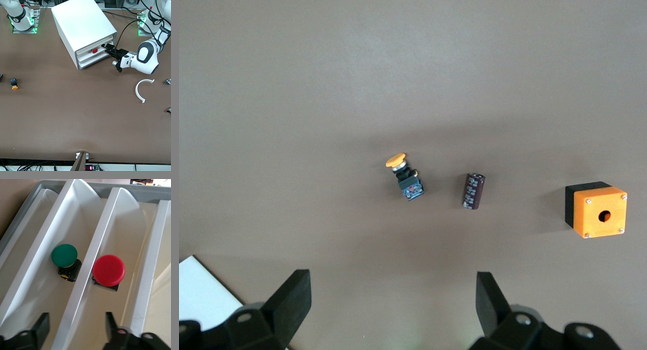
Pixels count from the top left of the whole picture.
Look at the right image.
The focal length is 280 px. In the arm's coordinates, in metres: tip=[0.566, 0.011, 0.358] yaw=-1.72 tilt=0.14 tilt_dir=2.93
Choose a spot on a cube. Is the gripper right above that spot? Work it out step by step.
Cube: pixel (597, 211)
Where the gripper would land: (408, 158)
Error right in the image ≈ 0.320 m
Error up in the image ≈ -0.080 m
Image right, in the arm's axes = (cos(yaw), sin(yaw)) = (cos(-1.72), sin(-1.72)) = (-0.149, -0.989)
Image up, in the arm's axes = (-sin(yaw), cos(yaw)) = (0.989, -0.149)
Move = error right * image right + error up * image up = 0.320 * (-0.149, -0.989) + (-0.080) * (0.989, -0.149) = (-0.127, -0.305) m
Target = tip + move = (0.566, 0.011) + (-0.127, -0.305) = (0.439, -0.294) m
Length of the move = sqrt((-0.127)^2 + (-0.305)^2) = 0.330 m
Lined up (within 0.02 m)? 0.330 >= 0.02, so no
